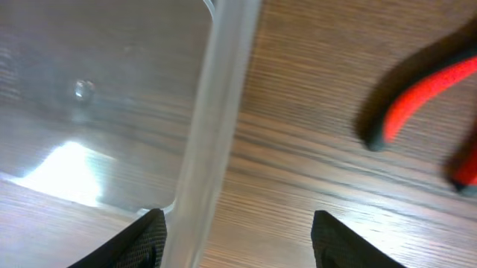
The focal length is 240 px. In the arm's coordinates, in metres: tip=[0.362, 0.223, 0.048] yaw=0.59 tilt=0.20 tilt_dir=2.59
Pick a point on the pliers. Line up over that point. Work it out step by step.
Pliers: at (457, 68)
Where the gripper would land: (244, 166)
Error right in the image: about 0.103 m
Error up in the image: about 0.060 m
Image right, in the arm's axes = (cos(yaw), sin(yaw)) = (cos(0.59), sin(0.59)) = (0.831, 0.556)
Image up, in the arm's axes = (-sin(yaw), cos(yaw)) = (-0.556, 0.831)
Move = error right * image right + error up * image up = 0.103 * (0.831, 0.556) + 0.060 * (-0.556, 0.831) = (0.052, 0.107) m
Target = tip + move = (0.362, 0.223) + (0.052, 0.107) = (0.414, 0.330) m
Length of the move = sqrt(0.052^2 + 0.107^2) = 0.119 m
Lined up to begin with (within 0.02 m)? 0.119 >= 0.02, so no
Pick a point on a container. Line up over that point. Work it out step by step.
Container: at (123, 69)
Where the gripper would land: (244, 166)
Error right in the image: about -0.074 m
Error up in the image: about 0.059 m
Image right, in the arm's axes = (cos(yaw), sin(yaw)) = (cos(0.59), sin(0.59)) = (0.831, 0.556)
Image up, in the arm's axes = (-sin(yaw), cos(yaw)) = (-0.556, 0.831)
Move = error right * image right + error up * image up = -0.074 * (0.831, 0.556) + 0.059 * (-0.556, 0.831) = (-0.094, 0.008) m
Target = tip + move = (0.362, 0.223) + (-0.094, 0.008) = (0.268, 0.231) m
Length of the move = sqrt((-0.094)^2 + 0.008^2) = 0.094 m
Lined up to begin with (within 0.02 m)? 0.094 >= 0.02, so no
